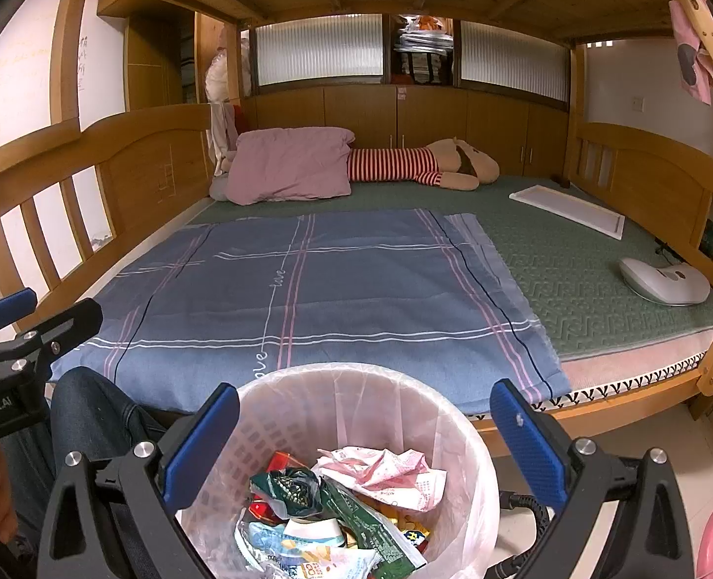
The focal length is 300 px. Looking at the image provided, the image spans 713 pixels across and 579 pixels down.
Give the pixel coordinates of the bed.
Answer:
[667, 368]

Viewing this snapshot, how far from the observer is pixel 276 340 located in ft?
1.49

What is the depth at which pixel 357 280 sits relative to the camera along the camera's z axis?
23.24 inches

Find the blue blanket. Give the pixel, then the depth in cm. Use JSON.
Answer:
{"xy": [322, 294], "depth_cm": 55.8}

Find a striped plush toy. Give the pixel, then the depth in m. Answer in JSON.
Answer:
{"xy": [421, 168], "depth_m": 1.213}

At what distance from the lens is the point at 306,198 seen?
1.06m

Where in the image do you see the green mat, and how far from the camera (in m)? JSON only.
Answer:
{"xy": [593, 274], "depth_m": 0.582}

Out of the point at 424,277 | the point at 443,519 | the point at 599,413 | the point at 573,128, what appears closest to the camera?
the point at 443,519

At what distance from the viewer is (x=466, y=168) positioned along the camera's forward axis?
1.18m

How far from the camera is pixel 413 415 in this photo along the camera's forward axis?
0.909 ft

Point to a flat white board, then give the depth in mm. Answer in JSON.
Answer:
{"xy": [568, 208], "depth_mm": 1008}

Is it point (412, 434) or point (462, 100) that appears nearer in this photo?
point (412, 434)

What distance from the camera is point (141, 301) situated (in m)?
0.56

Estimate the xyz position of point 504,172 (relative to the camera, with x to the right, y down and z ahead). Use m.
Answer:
(0.849, -0.684, 1.511)

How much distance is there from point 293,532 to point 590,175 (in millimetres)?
1891

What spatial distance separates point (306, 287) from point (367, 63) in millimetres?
1443

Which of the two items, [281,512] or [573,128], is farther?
[573,128]

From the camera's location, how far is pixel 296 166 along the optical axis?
1095mm

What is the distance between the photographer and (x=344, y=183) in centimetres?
111.7

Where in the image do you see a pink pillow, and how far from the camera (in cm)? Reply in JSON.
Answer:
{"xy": [288, 166], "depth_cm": 109.3}

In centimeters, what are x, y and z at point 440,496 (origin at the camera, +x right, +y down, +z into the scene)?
(8.3, 20.9, 24.6)

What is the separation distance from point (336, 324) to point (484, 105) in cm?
154.3

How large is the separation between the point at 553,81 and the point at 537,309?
66.09 inches
